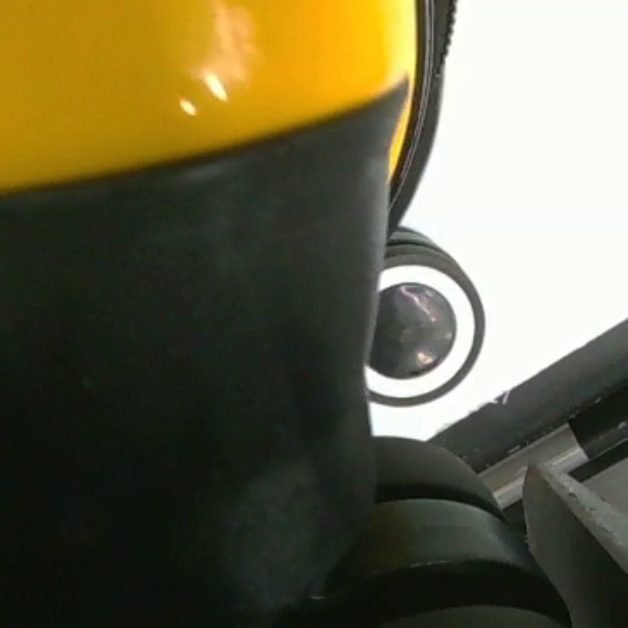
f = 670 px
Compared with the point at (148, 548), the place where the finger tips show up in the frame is higher.
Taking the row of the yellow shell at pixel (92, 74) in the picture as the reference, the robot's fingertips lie below it.
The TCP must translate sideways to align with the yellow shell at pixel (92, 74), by 2 centimeters to the left.
